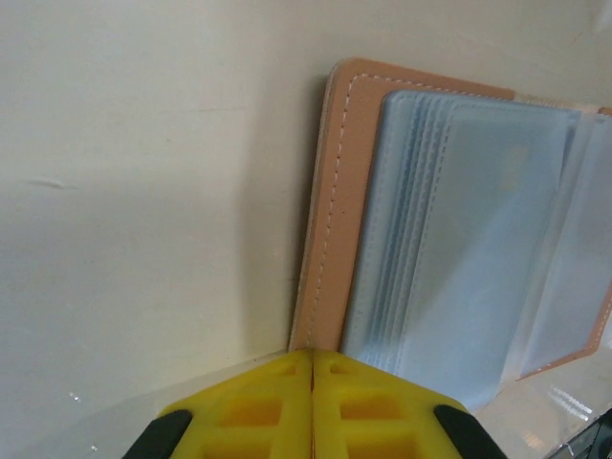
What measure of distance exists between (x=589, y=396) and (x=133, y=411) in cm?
28.3

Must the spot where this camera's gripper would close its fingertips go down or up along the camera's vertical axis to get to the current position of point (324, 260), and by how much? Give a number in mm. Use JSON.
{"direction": "up", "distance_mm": 28}

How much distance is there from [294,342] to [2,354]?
0.179ft

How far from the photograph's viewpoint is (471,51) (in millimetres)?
92

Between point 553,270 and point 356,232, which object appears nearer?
point 356,232

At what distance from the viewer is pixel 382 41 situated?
78 millimetres

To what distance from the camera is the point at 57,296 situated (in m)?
0.062

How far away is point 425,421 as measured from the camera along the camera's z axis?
0.195 ft

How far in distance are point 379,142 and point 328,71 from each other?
0.68 inches

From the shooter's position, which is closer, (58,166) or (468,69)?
(58,166)

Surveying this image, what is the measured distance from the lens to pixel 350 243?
8.3 cm

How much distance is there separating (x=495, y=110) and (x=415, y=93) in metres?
0.022

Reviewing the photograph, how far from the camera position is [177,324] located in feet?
0.247

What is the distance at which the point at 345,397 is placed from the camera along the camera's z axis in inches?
2.75

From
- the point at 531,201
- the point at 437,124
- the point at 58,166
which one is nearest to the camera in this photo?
the point at 58,166

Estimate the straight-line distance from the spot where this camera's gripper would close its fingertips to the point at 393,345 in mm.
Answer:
21

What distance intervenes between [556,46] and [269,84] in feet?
0.303

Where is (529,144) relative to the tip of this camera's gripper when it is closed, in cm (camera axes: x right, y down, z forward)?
(5.6, -5.6, 0.2)

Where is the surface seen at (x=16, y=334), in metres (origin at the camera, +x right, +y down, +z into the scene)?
(-0.048, 0.017, 0.061)

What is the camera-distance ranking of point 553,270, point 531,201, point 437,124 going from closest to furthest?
point 437,124 → point 531,201 → point 553,270

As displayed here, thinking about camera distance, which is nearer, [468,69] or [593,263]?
[468,69]

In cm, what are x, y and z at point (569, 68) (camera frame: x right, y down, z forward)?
(8.1, -5.0, 11.5)

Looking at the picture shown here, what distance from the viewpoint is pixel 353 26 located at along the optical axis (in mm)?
74

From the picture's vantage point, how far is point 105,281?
66 mm

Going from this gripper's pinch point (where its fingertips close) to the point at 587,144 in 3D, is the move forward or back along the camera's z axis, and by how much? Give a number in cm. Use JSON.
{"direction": "forward", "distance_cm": 2.2}

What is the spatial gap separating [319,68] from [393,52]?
0.019m

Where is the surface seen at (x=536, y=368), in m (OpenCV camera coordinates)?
(0.093, 0.056, 0.150)
